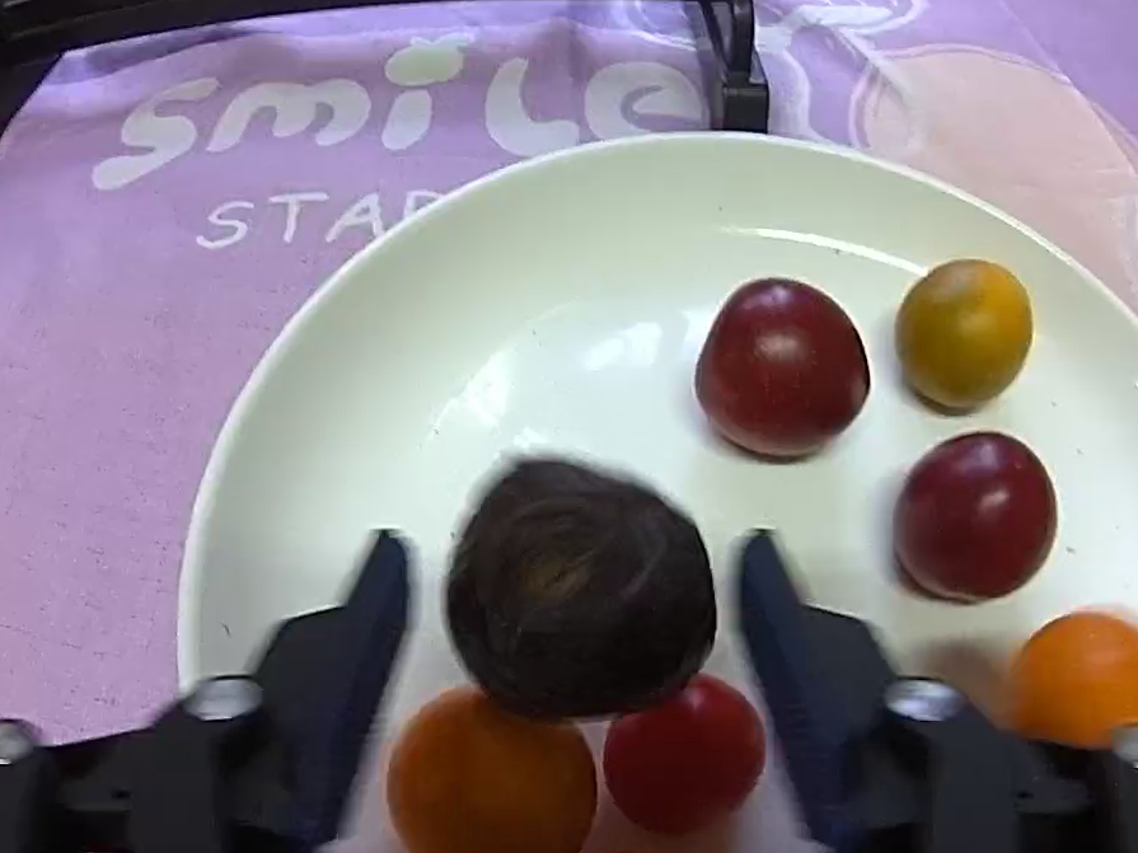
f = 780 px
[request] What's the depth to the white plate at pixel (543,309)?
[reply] Roughly 8.3in.
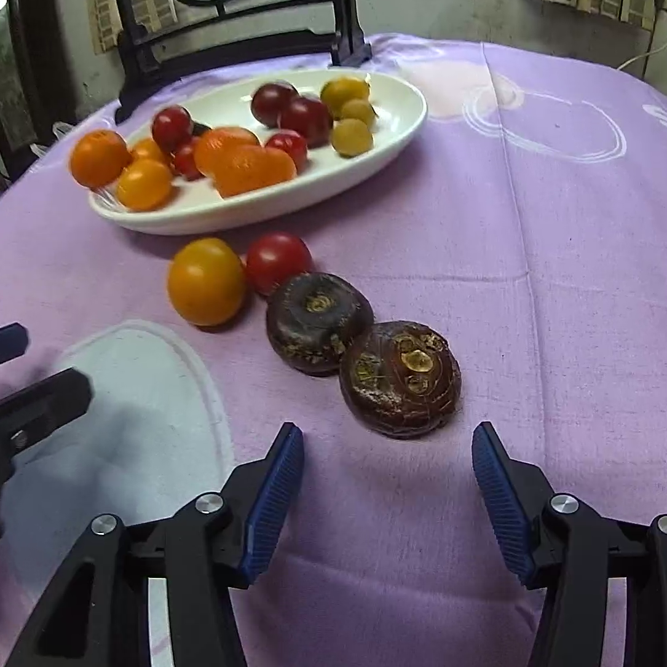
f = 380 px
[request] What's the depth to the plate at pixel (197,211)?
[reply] Roughly 6.1in.
